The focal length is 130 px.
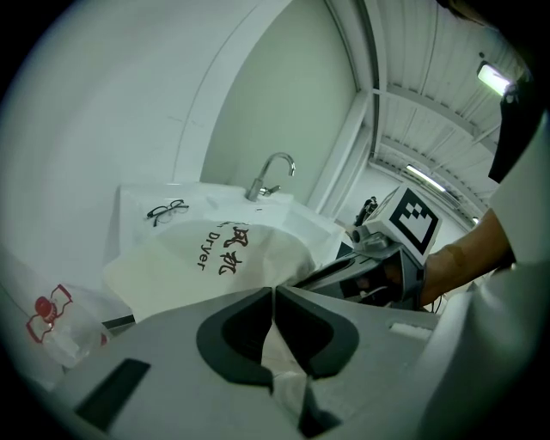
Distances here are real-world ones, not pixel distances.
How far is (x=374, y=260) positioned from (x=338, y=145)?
1.915 metres

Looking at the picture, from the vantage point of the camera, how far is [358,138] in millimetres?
2095

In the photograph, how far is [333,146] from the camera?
1510 millimetres

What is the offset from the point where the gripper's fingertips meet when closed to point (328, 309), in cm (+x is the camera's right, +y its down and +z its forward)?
(2.4, 0.0, -4.4)

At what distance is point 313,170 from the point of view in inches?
56.67

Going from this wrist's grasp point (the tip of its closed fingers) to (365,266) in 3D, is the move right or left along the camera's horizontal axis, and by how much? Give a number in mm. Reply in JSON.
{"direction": "right", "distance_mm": 80}

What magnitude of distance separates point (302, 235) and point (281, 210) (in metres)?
0.200

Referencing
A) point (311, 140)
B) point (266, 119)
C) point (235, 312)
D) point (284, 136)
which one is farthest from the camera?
point (311, 140)

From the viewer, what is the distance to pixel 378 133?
206.9cm

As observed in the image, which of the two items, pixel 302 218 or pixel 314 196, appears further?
pixel 314 196

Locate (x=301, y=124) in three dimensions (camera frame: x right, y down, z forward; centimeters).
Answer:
(20.6, -76.4, 86.4)

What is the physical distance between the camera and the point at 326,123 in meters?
1.112

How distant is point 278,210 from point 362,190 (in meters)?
4.181

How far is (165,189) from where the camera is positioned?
1.089 feet

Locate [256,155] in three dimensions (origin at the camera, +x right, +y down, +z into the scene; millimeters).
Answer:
(-113, -410, 742)

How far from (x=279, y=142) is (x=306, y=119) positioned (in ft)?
1.157

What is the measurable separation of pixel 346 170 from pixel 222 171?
2.547m

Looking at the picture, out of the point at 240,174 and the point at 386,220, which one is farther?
the point at 240,174

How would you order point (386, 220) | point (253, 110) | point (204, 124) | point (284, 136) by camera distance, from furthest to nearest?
1. point (284, 136)
2. point (253, 110)
3. point (204, 124)
4. point (386, 220)

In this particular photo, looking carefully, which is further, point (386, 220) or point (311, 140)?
point (311, 140)

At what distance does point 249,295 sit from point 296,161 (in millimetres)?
1187

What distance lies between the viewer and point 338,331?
4.5 cm

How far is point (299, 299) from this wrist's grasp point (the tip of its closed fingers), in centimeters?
3.0

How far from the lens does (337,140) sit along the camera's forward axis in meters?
1.493

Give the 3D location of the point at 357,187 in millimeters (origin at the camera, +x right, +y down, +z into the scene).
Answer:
(2710, -1104, 3739)

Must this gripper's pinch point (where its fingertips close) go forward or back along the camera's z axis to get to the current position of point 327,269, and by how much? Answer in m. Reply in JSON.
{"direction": "forward", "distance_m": 0.052}

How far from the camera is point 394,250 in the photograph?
9.5 cm
